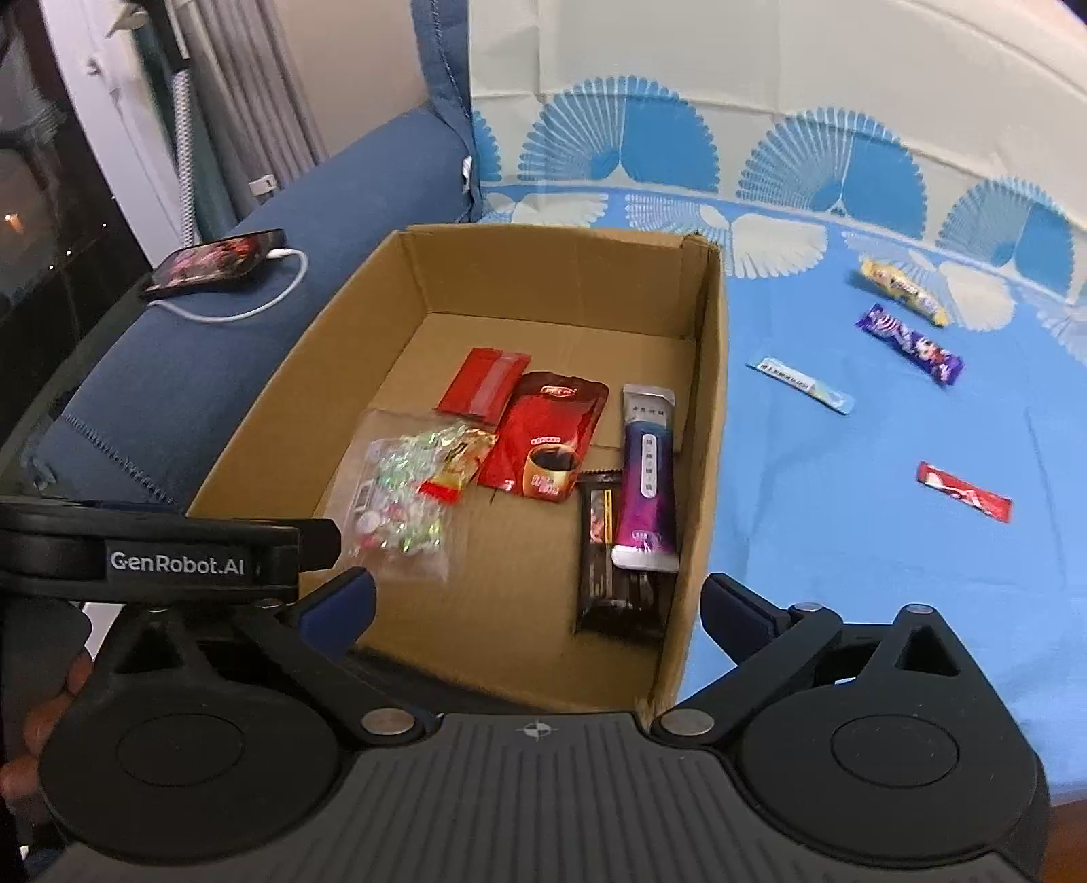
Edge to edge, the red coffee pouch spans 2.8 inches.
